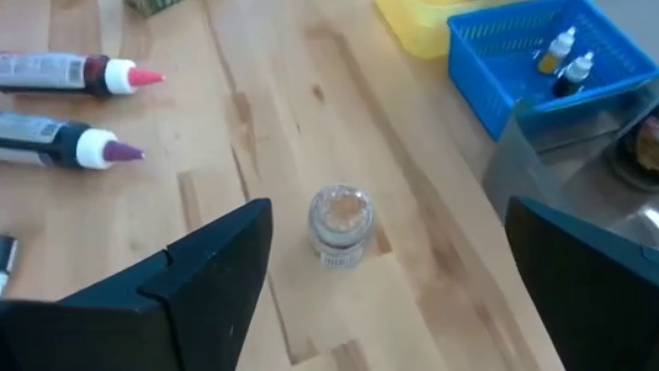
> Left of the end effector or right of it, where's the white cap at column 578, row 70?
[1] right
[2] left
1
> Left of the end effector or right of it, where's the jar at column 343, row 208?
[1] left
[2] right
1
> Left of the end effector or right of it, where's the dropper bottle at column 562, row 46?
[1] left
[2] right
2
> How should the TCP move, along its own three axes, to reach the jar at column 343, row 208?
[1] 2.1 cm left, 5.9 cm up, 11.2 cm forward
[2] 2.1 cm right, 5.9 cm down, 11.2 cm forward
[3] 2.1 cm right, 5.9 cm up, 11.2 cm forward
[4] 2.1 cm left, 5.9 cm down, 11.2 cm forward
4
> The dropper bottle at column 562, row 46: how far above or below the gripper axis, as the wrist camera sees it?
1.7 cm up
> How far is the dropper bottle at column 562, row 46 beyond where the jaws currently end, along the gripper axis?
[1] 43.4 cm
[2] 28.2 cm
2
